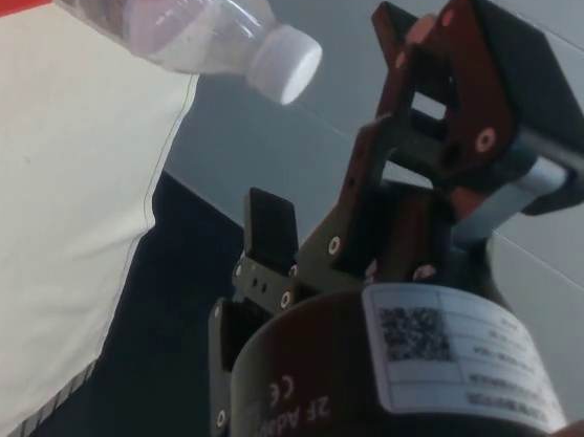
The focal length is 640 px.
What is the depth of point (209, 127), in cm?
136.5
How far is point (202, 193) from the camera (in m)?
1.46
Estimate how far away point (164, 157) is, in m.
0.86
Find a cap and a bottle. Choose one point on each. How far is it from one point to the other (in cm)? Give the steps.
Cap: pixel (286, 62), depth ≈ 27.5 cm
Bottle: pixel (184, 2), depth ≈ 26.5 cm
Offset across the image ≈ 4.9 cm
Depth offset = 27.5 - 26.5 = 1.0 cm
Distance = √(offset across the image² + depth offset²) = √(4.9² + 1.0²) = 5.0 cm
